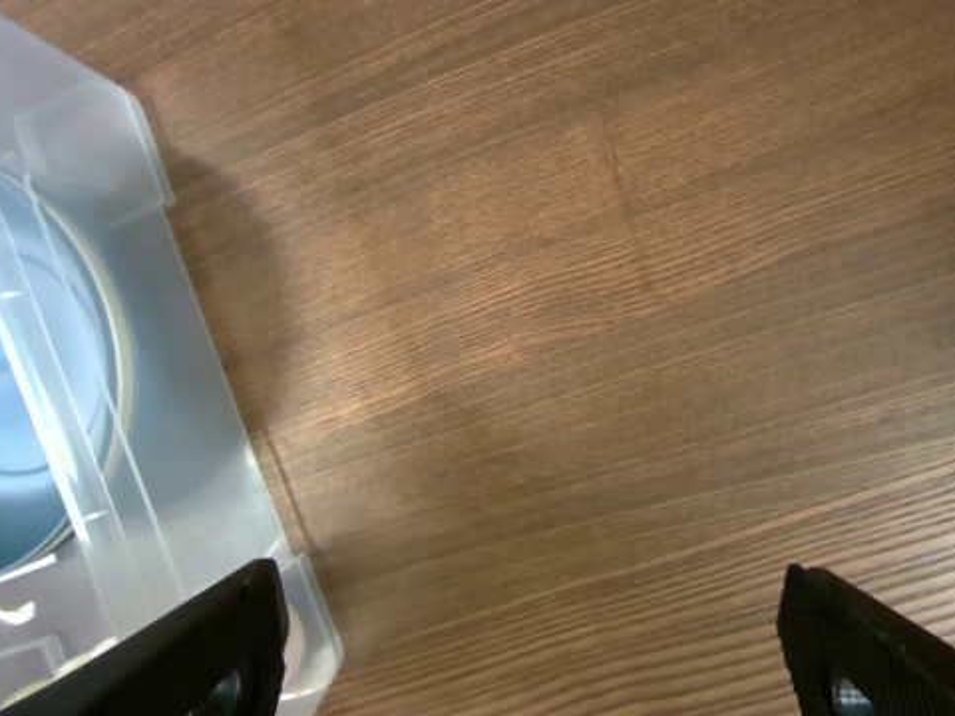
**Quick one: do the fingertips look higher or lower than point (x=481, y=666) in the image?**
higher

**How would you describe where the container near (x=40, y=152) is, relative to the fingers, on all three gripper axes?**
left: 21 cm, up: 4 cm and forward: 20 cm

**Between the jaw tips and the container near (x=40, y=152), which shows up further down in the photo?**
the jaw tips

